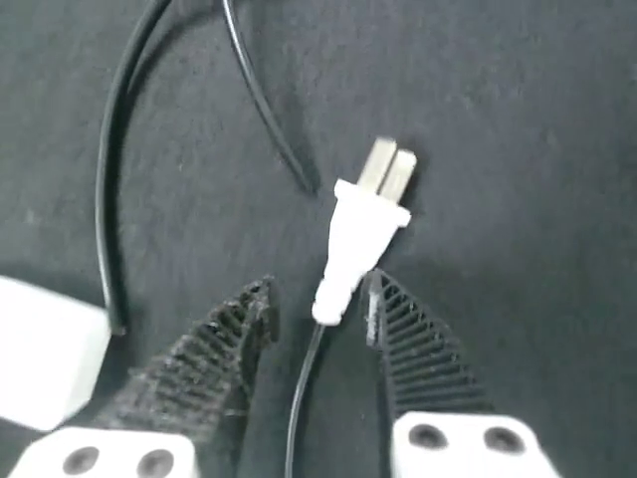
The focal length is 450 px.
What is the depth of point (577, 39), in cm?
14.0
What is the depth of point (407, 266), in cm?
14.1
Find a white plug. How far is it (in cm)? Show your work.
Pixel: (368, 216)
Edge pixels: (329, 227), (392, 238)
Apparent span = sqrt((392 - 329)**2 + (238 - 227)**2) = 64 px
Real span ~ 1.9 cm
Depth = focal length * real span / apparent span = 450 * 1.9 / 64 = 13.4 cm
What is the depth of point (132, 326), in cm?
14.2
